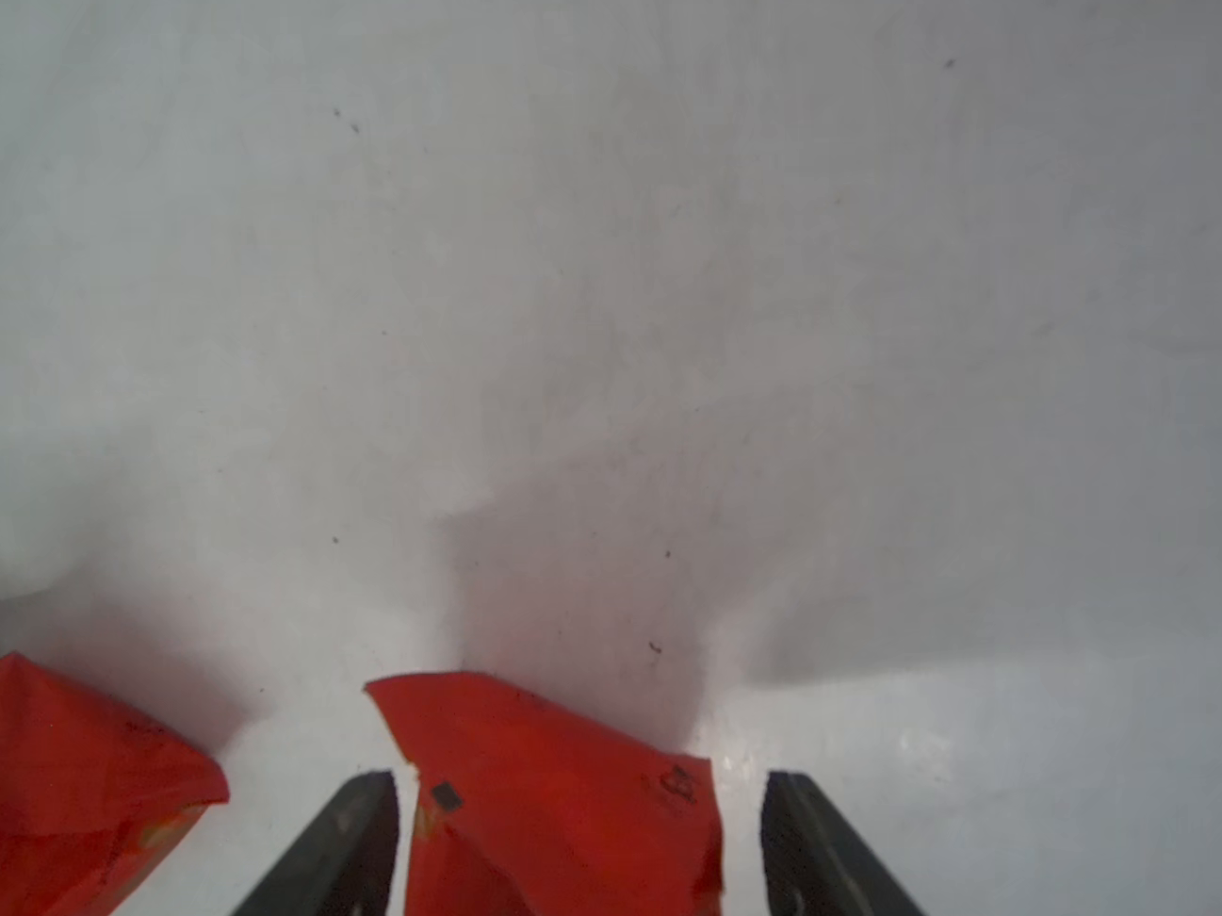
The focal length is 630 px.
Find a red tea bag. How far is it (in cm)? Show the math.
Position in the image: (560, 852)
Edge pixels: (411, 843), (721, 843)
Size in pixels = 721 − 411 = 310 px
Physical size ≈ 4.1 cm
Depth = focal length × physical size ÷ size in pixels = 630 × 4.1 ÷ 310 = 8.3 cm
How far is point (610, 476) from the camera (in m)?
0.103
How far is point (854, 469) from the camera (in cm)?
9.5
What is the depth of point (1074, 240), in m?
0.084
